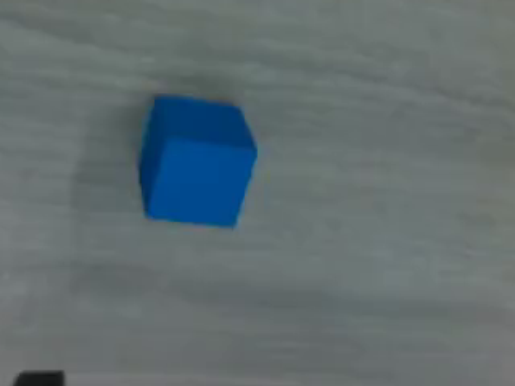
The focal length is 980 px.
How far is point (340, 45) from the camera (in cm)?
27.7
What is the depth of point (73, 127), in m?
0.279
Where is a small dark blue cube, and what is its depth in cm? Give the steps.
Position in the image: (197, 160)
Endpoints: (187, 220), (207, 101)
Apparent span = √((207 - 187)² + (220 - 101)²) = 121 px
Actual span ≈ 3.4 cm
Distance from the camera = focal length · actual span / apparent span = 980 · 3.4 / 121 = 27.5 cm
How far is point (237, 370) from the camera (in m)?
0.324
